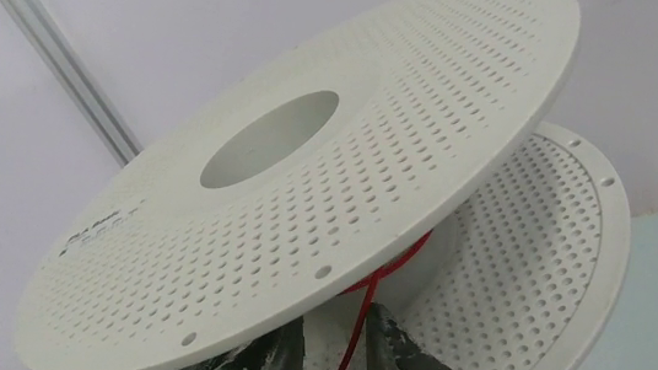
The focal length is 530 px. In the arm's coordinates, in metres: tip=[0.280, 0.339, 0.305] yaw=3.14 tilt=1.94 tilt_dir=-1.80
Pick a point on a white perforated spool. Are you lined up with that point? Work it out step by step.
White perforated spool: at (343, 149)
Going straight down, the gripper lands at: (332, 315)
Offset right in the image ≈ 0.025 m
Offset up in the image ≈ 0.009 m
Image right, in the arm's axes = (cos(yaw), sin(yaw)) = (cos(3.14), sin(3.14)) = (-1.000, 0.002)
Image up, in the arm's axes = (-sin(yaw), cos(yaw)) = (-0.002, -1.000)
Move = offset right · image right + offset up · image up = 0.025 · (-1.000, 0.002) + 0.009 · (-0.002, -1.000) = (-0.025, -0.009) m
New position = tip + move = (0.280, 0.339) + (-0.025, -0.009) = (0.255, 0.330) m
Length of the move = √((-0.025)² + (-0.009)²) = 0.027 m
Lined up (within 0.02 m)? 0.027 ≥ 0.02, so no
